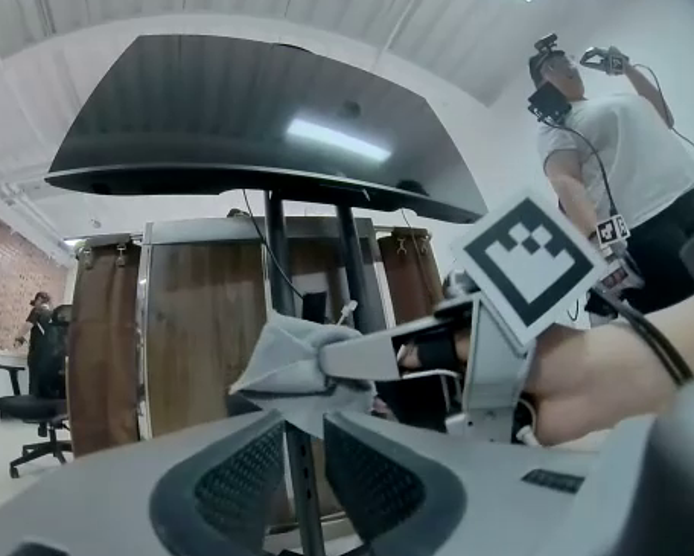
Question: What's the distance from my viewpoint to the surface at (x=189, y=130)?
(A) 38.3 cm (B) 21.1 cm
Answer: A

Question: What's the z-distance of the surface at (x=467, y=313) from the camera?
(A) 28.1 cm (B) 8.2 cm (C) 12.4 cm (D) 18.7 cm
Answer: C

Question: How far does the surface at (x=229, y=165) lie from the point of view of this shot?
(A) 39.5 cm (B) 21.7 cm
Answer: A

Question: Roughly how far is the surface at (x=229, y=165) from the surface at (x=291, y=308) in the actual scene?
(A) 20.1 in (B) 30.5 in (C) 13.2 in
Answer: C

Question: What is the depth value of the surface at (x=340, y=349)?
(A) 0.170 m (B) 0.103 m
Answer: A

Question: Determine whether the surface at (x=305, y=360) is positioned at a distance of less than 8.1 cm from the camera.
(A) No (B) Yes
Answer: A

